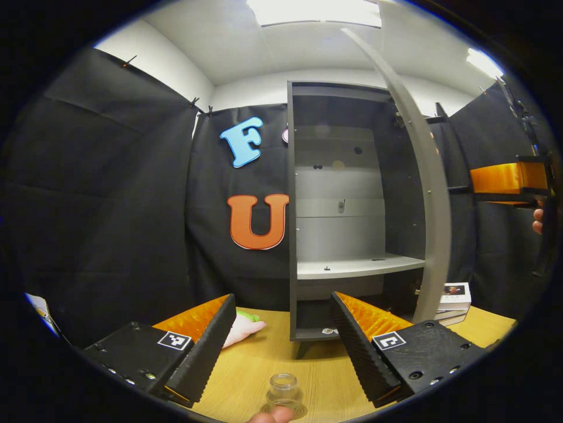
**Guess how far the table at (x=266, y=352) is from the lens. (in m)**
roughly 0.451 metres

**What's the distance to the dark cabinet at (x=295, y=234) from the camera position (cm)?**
roughly 39.7 centimetres

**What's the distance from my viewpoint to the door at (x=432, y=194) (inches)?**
roughly 13.5 inches

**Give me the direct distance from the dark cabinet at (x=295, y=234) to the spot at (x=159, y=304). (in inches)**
roughly 33.1 inches

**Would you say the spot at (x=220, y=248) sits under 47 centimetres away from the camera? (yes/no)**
no

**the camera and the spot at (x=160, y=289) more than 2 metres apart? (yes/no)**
no

